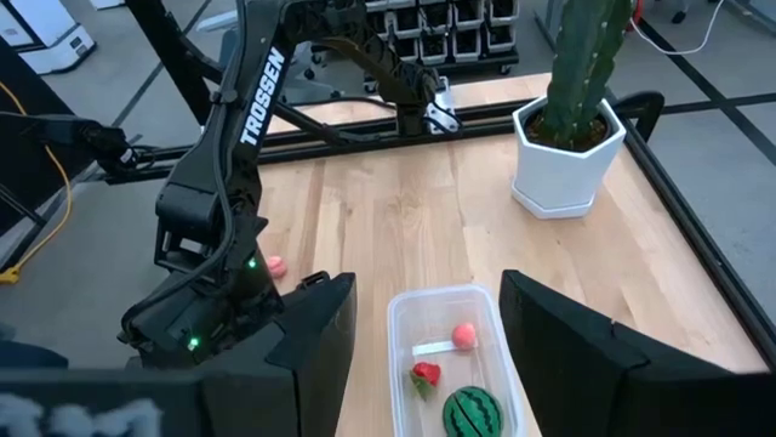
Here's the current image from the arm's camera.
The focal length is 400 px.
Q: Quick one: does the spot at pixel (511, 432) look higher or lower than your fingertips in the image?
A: In the image, the spot at pixel (511, 432) appears lower than the fingertips.
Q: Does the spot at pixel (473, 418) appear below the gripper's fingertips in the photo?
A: Yes.
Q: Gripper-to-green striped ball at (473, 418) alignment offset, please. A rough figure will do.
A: In the wrist camera view, aligning the jaws with the green striped ball at (473, 418) takes a move of 7 cm right and 26 cm down.
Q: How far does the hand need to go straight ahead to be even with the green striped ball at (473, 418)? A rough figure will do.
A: Ignoring sideways offset, the green striped ball at (473, 418) is ahead of the fingertips along the tool axis by 20 cm.
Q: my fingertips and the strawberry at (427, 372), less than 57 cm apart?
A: Yes
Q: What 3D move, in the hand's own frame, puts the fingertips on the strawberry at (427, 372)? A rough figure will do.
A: The fingertips will meet the strawberry at (427, 372) after a gripper-frame move of 3 cm right, 26 cm down and 26 cm forward.
